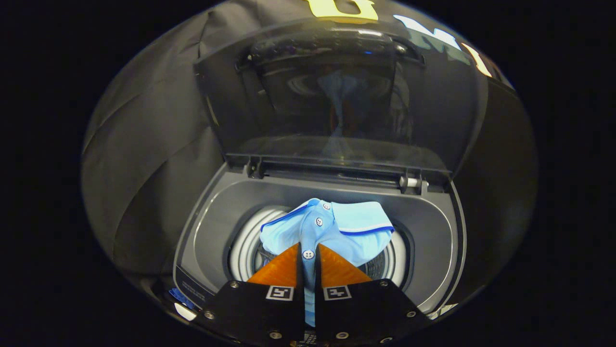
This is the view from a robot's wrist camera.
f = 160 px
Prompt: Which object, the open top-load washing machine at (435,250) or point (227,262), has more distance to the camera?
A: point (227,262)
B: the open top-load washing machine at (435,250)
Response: A

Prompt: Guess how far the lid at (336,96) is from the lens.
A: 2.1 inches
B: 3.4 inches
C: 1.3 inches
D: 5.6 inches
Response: D

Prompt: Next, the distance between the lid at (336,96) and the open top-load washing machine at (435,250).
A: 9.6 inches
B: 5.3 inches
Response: A

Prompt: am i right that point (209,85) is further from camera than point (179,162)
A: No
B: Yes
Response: A

